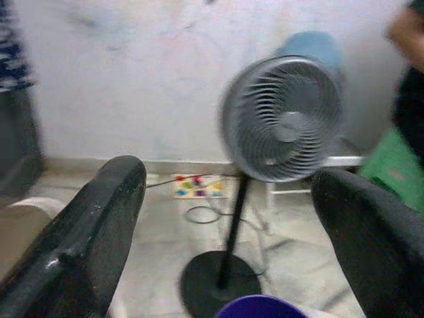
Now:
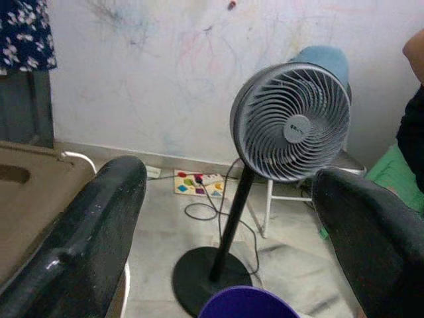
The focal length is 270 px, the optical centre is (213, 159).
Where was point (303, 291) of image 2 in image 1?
[314, 286]
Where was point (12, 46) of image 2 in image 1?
out of view
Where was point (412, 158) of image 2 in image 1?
[413, 139]
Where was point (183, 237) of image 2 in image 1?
[186, 244]
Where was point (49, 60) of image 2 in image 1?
[24, 78]
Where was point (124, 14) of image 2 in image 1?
[101, 21]
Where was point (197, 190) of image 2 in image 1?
[197, 193]
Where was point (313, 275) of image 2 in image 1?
[322, 269]
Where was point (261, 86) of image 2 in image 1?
[248, 86]
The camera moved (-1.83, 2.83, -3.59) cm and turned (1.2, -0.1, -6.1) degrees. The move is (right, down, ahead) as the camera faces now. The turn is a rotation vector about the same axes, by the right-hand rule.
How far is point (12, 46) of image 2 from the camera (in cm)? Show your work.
Match in image 1: out of view, so can't triangulate
Depth: about 80.1 cm
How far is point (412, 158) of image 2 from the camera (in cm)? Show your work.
Match in image 1: (413, 139)
Lens distortion: small
Without the rotation = (413, 139) rotated by (-1.2, 0.1, 6.1) degrees = (414, 166)
Shift in y = 166 - 158 = 8 px, too small to triangulate
Depth: about 95.2 cm
